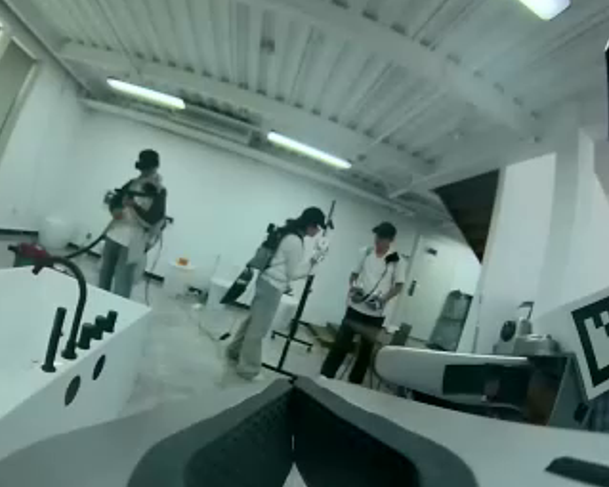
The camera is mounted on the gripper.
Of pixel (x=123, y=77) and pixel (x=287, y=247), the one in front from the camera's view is pixel (x=287, y=247).
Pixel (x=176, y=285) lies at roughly 4.0 metres from the camera.
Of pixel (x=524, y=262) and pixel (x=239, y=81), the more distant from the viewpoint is pixel (x=239, y=81).
